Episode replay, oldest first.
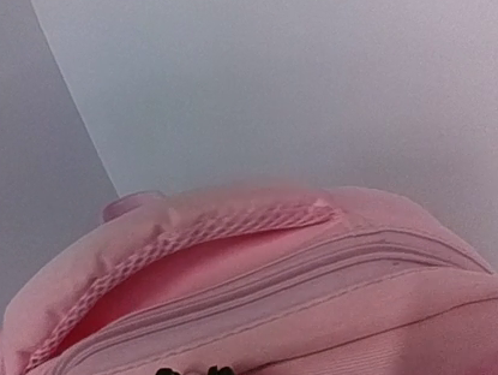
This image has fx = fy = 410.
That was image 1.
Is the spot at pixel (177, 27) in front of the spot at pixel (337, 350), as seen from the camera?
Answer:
no
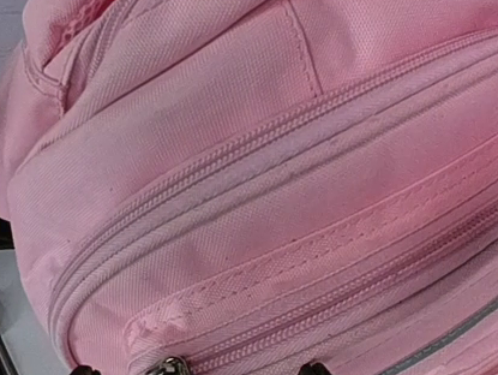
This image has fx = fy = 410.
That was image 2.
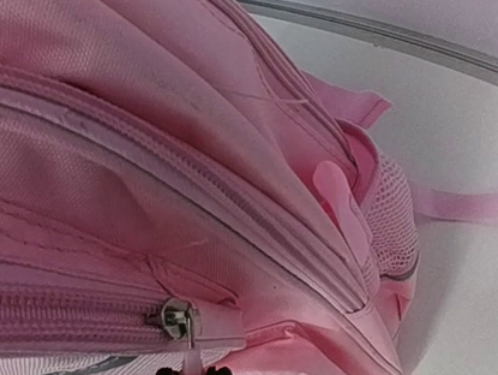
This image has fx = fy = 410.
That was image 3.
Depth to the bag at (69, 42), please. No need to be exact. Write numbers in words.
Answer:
eight centimetres
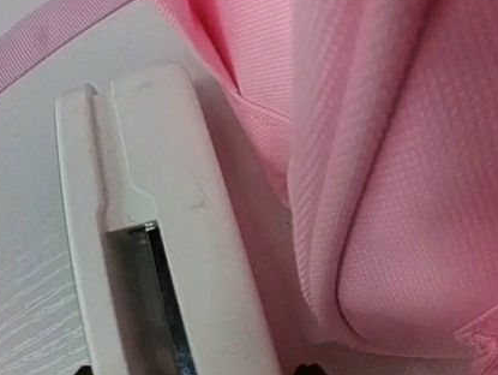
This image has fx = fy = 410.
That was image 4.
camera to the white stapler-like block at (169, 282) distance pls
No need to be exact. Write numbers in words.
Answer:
eight centimetres
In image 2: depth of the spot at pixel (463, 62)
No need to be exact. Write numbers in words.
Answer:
eleven centimetres
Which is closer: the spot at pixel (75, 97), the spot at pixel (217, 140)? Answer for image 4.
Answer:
the spot at pixel (75, 97)
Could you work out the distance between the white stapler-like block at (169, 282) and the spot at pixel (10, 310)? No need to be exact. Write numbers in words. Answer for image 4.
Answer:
six centimetres
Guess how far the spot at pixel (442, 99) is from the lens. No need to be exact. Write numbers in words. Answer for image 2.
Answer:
eleven centimetres
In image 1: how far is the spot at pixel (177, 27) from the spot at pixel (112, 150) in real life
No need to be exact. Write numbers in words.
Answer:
thirty-one centimetres
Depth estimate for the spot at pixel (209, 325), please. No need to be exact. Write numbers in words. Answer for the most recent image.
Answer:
eight centimetres
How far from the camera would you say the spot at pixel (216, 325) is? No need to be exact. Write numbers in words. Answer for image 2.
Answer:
twelve centimetres
